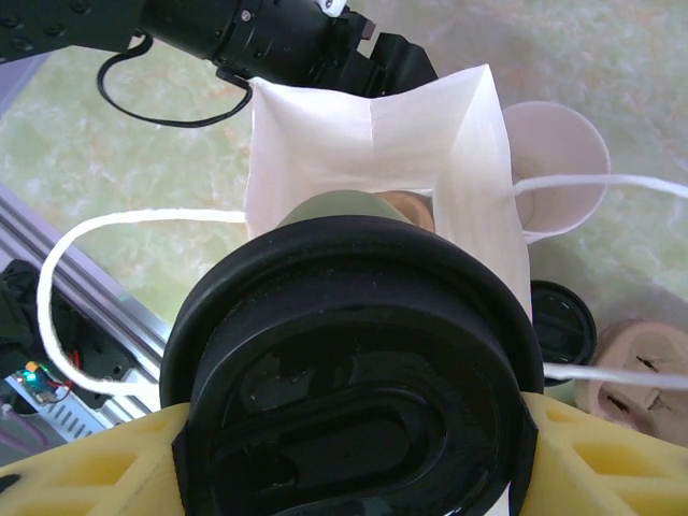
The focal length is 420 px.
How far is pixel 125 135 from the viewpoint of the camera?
0.503 metres

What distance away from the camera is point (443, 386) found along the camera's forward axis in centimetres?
8.0

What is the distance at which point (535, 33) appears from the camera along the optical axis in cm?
45.9

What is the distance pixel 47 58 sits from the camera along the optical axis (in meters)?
0.530

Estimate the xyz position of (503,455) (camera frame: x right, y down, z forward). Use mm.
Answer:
(32, 40, 85)

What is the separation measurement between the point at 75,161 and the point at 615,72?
24.74 inches

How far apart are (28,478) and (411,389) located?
0.063m

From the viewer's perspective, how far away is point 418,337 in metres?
0.076

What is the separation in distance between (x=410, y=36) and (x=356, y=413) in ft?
1.616

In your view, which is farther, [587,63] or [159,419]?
[587,63]

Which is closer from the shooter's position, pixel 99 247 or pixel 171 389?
pixel 171 389

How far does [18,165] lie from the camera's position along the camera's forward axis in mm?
517

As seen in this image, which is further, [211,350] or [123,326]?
[123,326]

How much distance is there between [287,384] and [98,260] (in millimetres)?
499

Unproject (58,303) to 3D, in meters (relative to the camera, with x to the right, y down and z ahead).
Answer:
(-0.327, 0.051, 0.470)

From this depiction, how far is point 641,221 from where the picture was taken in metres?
0.422

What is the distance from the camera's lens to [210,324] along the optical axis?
87 mm

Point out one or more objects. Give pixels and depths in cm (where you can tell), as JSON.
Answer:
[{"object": "white paper bag", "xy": [313, 149]}, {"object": "takeout coffee", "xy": [355, 376], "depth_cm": 7.8}]
